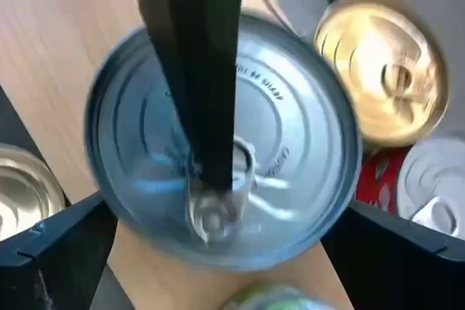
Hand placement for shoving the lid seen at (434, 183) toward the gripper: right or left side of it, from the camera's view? right
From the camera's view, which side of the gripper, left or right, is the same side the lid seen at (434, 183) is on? right
